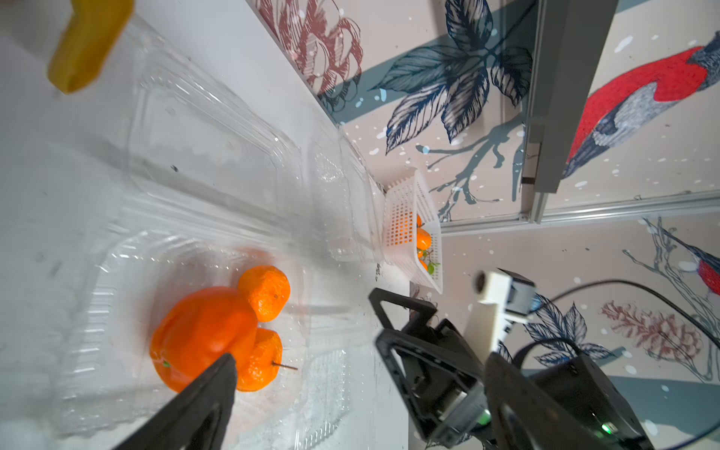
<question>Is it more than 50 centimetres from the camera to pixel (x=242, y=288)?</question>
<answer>No</answer>
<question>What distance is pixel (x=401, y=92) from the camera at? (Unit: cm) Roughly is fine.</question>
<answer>51 centimetres</answer>
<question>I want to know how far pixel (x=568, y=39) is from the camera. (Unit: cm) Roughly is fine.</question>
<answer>25 centimetres</answer>
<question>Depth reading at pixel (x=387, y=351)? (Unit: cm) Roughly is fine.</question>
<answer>20 centimetres</answer>
